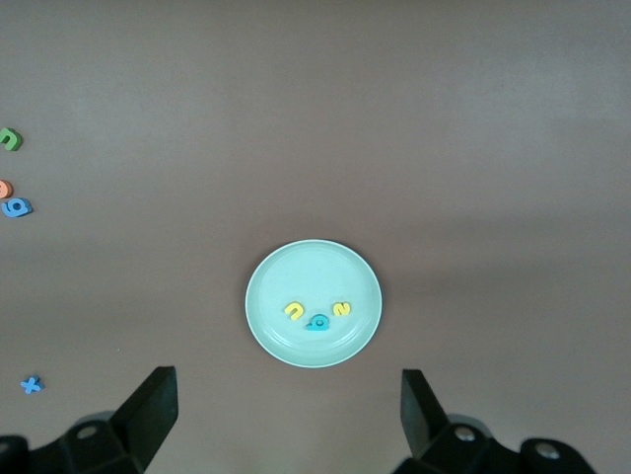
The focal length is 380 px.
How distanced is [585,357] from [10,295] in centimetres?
90.0

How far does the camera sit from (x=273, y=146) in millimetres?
529

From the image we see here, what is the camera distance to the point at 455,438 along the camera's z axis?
0.102 metres

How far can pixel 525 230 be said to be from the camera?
561mm

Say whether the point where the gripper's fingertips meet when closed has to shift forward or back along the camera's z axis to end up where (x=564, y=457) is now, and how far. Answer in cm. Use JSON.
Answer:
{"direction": "back", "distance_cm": 7.1}

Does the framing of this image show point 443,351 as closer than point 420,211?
No

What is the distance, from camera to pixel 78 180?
0.534m

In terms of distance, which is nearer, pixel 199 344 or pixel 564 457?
pixel 564 457

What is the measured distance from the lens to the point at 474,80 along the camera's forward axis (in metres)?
0.515

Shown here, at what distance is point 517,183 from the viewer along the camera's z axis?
0.546 meters

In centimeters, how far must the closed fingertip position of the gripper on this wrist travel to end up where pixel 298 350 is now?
43.6

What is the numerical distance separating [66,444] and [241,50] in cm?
50.4

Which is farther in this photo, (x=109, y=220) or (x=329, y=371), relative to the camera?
(x=329, y=371)

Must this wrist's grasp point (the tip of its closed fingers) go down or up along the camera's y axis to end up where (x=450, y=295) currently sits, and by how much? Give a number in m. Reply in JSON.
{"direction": "down", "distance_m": 0.028}

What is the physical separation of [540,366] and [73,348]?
74.2cm

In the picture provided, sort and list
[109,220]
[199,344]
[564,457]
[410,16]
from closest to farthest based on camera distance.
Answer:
1. [564,457]
2. [410,16]
3. [109,220]
4. [199,344]

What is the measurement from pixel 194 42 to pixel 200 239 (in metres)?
0.265

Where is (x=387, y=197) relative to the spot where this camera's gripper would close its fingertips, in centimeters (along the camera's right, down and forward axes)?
(11.1, -11.8, 38.4)

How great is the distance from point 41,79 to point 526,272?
737mm

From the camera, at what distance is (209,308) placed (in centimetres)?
57.9

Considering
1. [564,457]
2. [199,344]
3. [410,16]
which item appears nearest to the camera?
[564,457]

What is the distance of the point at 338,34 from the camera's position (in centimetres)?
50.0

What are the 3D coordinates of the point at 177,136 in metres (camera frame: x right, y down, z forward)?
(-0.193, -0.140, 0.524)

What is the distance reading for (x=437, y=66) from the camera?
20.11 inches

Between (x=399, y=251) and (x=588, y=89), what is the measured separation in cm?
33.9

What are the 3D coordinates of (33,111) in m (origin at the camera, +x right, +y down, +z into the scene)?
(-0.386, -0.173, 0.512)

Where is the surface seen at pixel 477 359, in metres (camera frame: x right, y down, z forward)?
(0.255, 0.194, 0.606)
